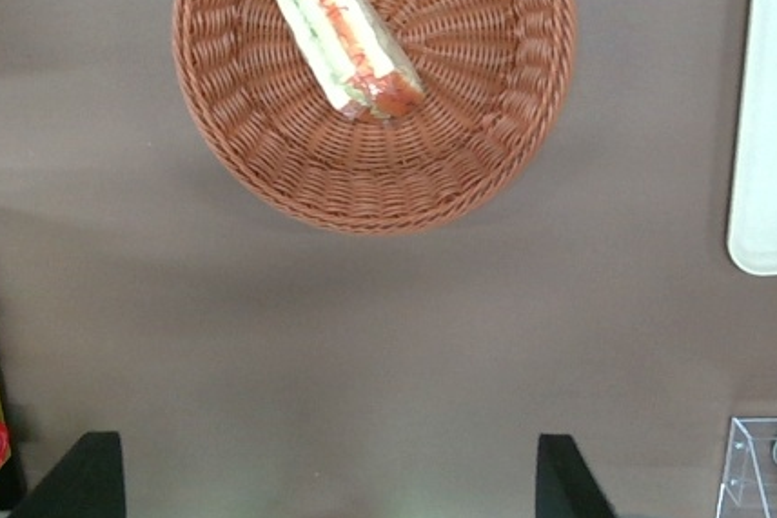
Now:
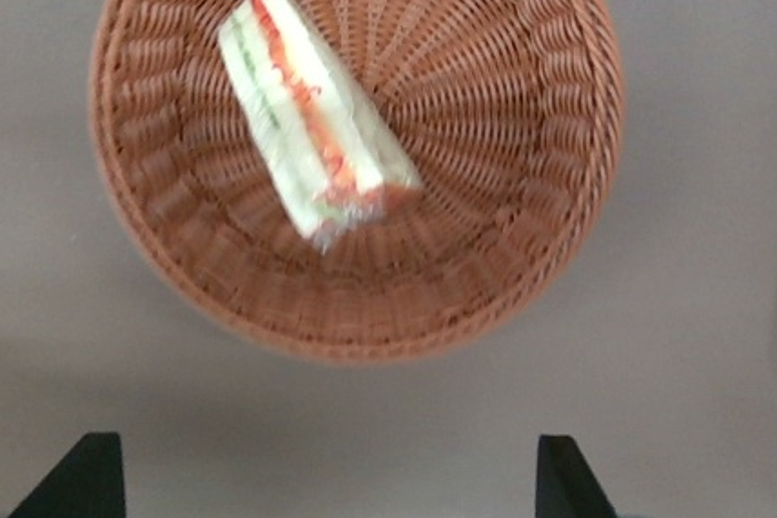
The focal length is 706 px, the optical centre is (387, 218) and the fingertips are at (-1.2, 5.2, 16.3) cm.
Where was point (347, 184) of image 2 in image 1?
[368, 72]
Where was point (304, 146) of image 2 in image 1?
[335, 48]
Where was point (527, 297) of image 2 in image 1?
[505, 179]
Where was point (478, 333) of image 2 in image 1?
[467, 208]
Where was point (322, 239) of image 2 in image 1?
[346, 135]
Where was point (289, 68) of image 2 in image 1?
out of view
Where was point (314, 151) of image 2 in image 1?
[344, 51]
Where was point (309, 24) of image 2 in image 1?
out of view
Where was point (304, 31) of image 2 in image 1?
out of view
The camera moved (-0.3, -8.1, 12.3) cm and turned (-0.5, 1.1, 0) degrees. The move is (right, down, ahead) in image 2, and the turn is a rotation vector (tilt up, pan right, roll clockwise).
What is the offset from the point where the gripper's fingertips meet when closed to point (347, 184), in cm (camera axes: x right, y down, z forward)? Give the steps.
Match in image 1: (368, 72)
Lens distortion: small
With the camera's turn undone = (368, 72) rotated by (0.5, -1.1, 0) degrees = (354, 65)
Shift in y = 65 - 184 = -119 px
Pixels from centre = 65 - 218 = -153 px
Depth = (focal length · move down - pixels from centre · move ahead) / shift = (706 · (-8.1) - (-153) · 12.3) / (-119) = (-5718.6 - (-1881.9)) / (-119) = -3836.7 / (-119) = 32.2 cm
Right of the camera = (x - centre x) · depth / focal length = (347 - 387) · 32.2 / 706 = -1.8 cm
Down from the camera = (y - centre y) · depth / focal length = (184 - 218) · 32.2 / 706 = -1.6 cm
Offset = (right, down, depth) - fingertips = (-1.8, -1.6, 32.2) - (-1.2, 5.2, 16.3) = (-0.6, -6.8, 15.9) cm
Between the fingers? no
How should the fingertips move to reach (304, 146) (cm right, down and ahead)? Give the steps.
Match in image 1: (335, 48)
Lens distortion: small
With the camera's turn undone = (335, 48) rotated by (0.5, -1.1, 0) degrees = (321, 41)
Shift in y = 41 - 146 = -105 px
Pixels from centre = 41 - 218 = -177 px
Depth = (focal length · move down - pixels from centre · move ahead) / shift = (706 · (-8.1) - (-177) · 12.3) / (-105) = (-5718.6 - (-2177.1)) / (-105) = -3541.5 / (-105) = 33.7 cm
Right of the camera = (x - centre x) · depth / focal length = (304 - 387) · 33.7 / 706 = -4.0 cm
Down from the camera = (y - centre y) · depth / focal length = (146 - 218) · 33.7 / 706 = -3.4 cm
Offset = (right, down, depth) - fingertips = (-4.0, -3.4, 33.7) - (-1.2, 5.2, 16.3) = (-2.8, -8.6, 17.4) cm
Between the fingers? no
